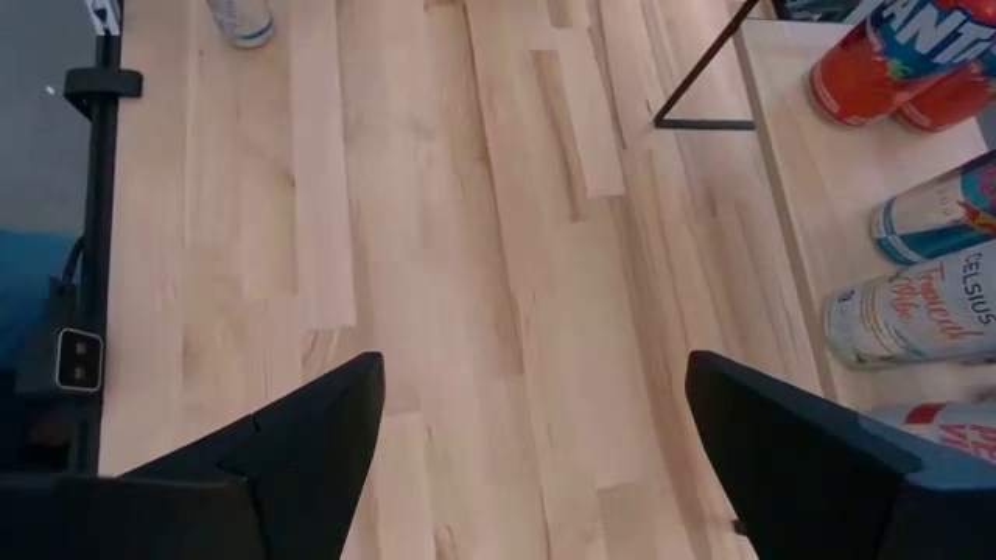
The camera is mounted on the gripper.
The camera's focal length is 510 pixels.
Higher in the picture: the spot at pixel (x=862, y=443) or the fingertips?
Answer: the fingertips
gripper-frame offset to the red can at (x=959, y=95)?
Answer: right by 32.3 cm, up by 5.6 cm, forward by 28.7 cm
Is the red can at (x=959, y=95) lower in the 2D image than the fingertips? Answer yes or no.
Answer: no
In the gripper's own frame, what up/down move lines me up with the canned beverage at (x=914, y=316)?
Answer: down by 5.7 cm
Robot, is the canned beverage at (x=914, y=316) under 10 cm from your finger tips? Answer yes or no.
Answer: no
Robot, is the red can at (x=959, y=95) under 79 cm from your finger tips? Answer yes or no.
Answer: yes
